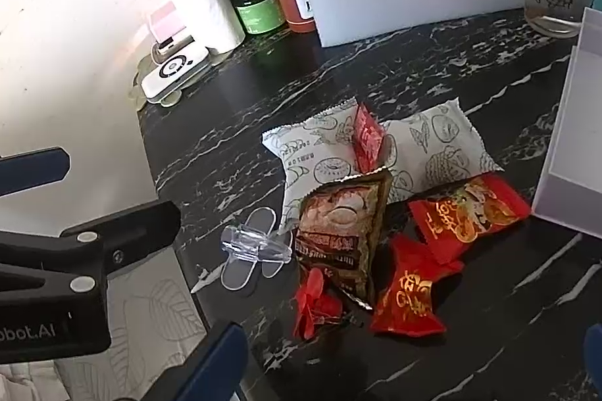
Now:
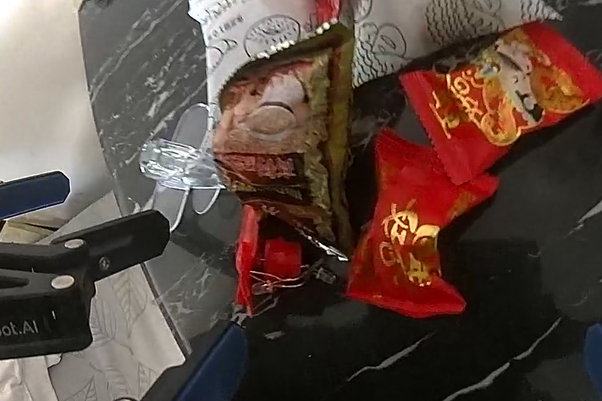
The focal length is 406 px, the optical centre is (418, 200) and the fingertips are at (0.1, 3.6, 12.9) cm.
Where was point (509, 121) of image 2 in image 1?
[471, 229]
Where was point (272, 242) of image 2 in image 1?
[325, 294]
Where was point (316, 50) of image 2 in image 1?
[371, 182]
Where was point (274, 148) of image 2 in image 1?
[342, 232]
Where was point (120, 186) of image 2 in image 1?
[187, 254]
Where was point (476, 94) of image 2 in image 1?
[452, 214]
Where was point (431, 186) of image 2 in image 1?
[426, 264]
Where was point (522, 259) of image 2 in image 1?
[479, 312]
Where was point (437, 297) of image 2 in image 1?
[430, 325]
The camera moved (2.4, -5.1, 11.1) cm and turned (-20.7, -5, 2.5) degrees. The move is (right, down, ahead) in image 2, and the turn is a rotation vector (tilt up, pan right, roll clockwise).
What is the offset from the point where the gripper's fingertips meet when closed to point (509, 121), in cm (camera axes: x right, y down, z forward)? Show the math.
In image 1: (471, 229)
Lens distortion: small
Corrected for the turn = (471, 229) rotated by (20.7, 5, -2.5) degrees = (509, 75)
Parallax in y = 75 - 121 = -46 px
Pixels from centre = 75 - 200 = -125 px
Depth = (focal length · move down - pixels from centre · move ahead) / parallax = (406 · (-5.1) - (-125) · 11.1) / (-46) = (-2070.6 - (-1387.5)) / (-46) = -683.1 / (-46) = 14.8 cm
Right of the camera = (x - centre x) · depth / focal length = (509 - 418) · 14.8 / 406 = 3.3 cm
Down from the camera = (y - centre y) · depth / focal length = (121 - 200) · 14.8 / 406 = -2.9 cm
From the fingertips = (right, down, depth) - fingertips = (3.3, -2.9, 14.8) - (0.1, 3.6, 12.9) = (3.2, -6.5, 1.9) cm
Is that point where the fingertips would close? no
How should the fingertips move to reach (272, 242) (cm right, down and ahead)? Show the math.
In image 1: (325, 294)
Lens distortion: small
Corrected for the turn = (325, 294) rotated by (20.7, 5, -2.5) degrees = (364, 148)
Parallax in y = 148 - 242 = -94 px
Pixels from centre = 148 - 200 = -52 px
Depth = (focal length · move down - pixels from centre · move ahead) / parallax = (406 · (-5.1) - (-52) · 11.1) / (-94) = (-2070.6 - (-577.2)) / (-94) = -1493.4 / (-94) = 15.9 cm
Right of the camera ≈ -6.0 cm
Down from the camera ≈ 1.7 cm
From the fingertips = (right, down, depth) - fingertips = (-6.0, 1.7, 15.9) - (0.1, 3.6, 12.9) = (-6.1, -1.9, 3.0) cm
Is that point where the fingertips would close? no
